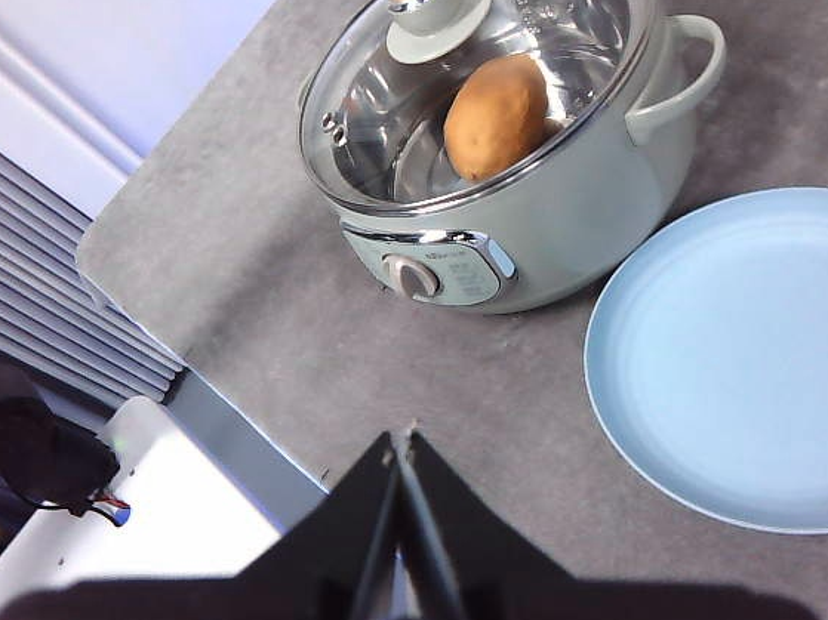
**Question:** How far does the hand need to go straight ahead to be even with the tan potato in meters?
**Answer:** 0.340

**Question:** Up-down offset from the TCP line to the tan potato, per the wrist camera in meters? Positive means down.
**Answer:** -0.034

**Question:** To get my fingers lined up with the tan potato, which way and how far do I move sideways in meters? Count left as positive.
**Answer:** -0.063

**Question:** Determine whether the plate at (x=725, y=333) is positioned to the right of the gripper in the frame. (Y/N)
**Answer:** Y

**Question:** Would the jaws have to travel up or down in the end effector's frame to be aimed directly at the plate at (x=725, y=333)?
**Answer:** down

